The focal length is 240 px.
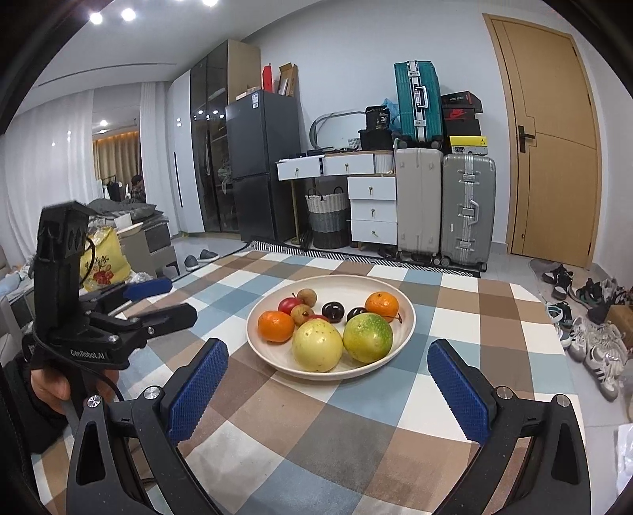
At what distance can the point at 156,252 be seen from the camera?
1595mm

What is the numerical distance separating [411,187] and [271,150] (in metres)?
1.283

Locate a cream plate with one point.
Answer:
(400,340)

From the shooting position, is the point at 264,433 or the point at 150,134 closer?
the point at 264,433

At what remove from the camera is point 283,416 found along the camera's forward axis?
0.633 ft

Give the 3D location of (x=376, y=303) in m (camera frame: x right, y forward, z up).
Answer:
(0.060, 0.296, -0.035)

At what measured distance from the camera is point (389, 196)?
1.607 m

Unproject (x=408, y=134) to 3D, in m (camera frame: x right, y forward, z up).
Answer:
(0.557, 1.425, 0.974)

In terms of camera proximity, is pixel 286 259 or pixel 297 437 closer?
pixel 297 437

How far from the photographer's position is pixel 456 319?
29.8 centimetres

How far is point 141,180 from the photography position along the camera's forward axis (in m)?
2.709

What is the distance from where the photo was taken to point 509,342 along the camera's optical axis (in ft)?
0.770

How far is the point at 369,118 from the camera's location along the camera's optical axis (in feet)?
5.154

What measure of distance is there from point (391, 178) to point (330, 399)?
160.0 cm

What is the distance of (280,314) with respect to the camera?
0.284 m

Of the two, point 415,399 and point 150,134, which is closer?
point 415,399

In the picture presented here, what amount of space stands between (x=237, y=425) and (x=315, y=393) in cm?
8.3

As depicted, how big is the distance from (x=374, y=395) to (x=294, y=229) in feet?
7.314
